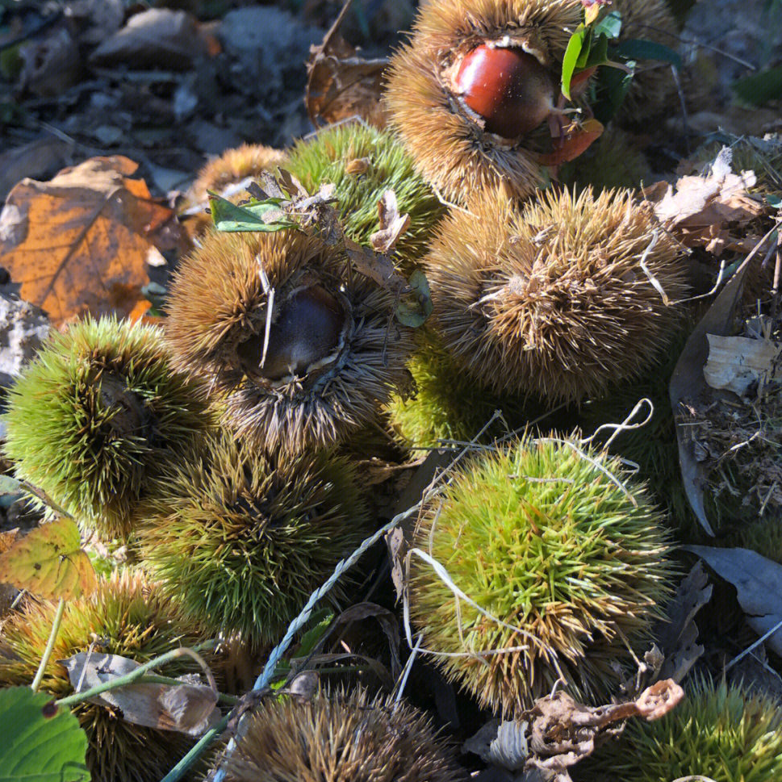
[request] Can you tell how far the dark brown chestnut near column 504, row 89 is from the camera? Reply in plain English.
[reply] It's 32.2 cm away.
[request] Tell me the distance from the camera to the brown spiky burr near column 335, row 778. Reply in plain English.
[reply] About 24.6 cm from the camera.
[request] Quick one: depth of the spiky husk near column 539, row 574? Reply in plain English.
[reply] Looks like 26.8 cm.
